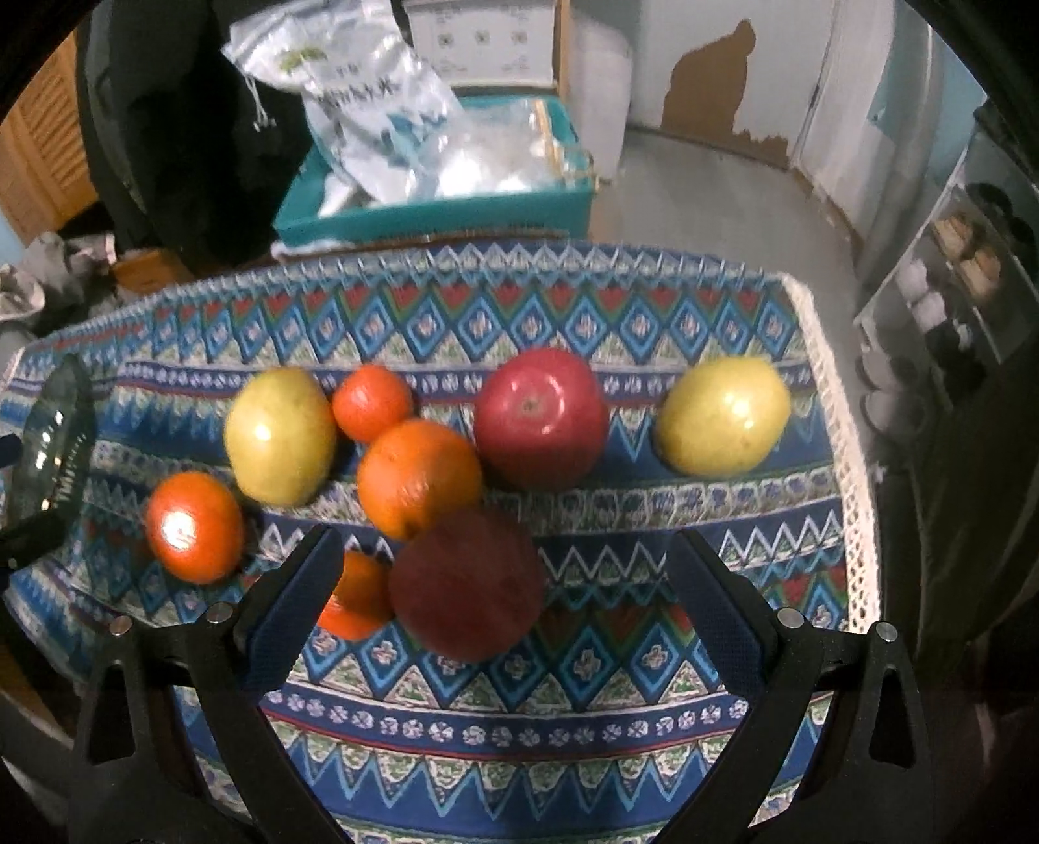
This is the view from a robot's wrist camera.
| the dark red apple at (543, 414) width | 65 millimetres. |
| farther from viewpoint the teal bin at (557, 209) vs the yellow fruit at (723, 417) | The teal bin. |
